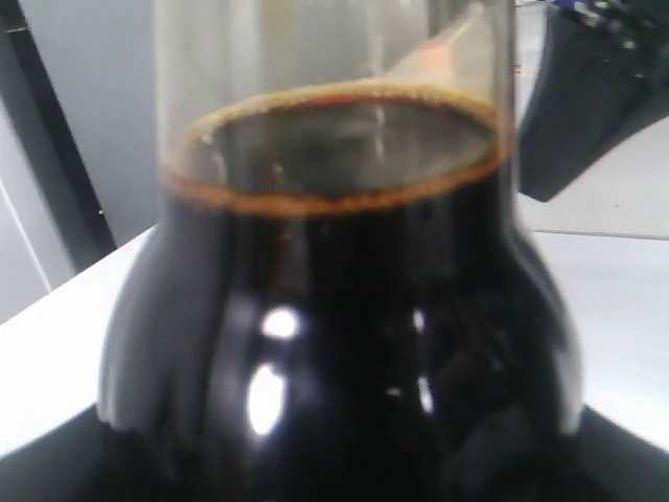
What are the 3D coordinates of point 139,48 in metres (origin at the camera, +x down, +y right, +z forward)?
(-0.357, -0.386, 1.035)

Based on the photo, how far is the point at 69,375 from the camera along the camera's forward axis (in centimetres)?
40.8

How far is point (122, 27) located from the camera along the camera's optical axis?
1.001 metres

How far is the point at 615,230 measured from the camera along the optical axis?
0.492 meters

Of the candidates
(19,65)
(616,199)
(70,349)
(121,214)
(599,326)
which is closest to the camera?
(599,326)

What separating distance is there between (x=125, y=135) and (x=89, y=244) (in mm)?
256

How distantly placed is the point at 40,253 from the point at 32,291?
0.074m

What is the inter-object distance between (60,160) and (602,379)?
39.86 inches

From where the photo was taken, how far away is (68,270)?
3.537ft

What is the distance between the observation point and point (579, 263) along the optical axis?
1.481 ft

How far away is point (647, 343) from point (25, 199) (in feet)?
3.328

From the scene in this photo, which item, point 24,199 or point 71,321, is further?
point 24,199

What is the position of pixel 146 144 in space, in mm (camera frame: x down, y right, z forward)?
(-174, -391, 1085)

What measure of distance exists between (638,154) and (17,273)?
3.415ft

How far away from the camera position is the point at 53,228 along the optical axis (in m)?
1.036

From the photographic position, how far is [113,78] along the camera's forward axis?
1003mm

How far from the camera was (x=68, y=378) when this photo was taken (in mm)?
405

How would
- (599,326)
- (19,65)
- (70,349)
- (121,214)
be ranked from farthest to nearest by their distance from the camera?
(121,214) → (19,65) → (70,349) → (599,326)

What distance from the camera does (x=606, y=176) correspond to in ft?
1.984

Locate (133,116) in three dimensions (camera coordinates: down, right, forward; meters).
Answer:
(-0.225, -0.405, 1.049)

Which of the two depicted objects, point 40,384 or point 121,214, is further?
point 121,214

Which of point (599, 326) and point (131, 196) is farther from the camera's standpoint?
point (131, 196)

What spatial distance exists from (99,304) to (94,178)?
0.572 metres
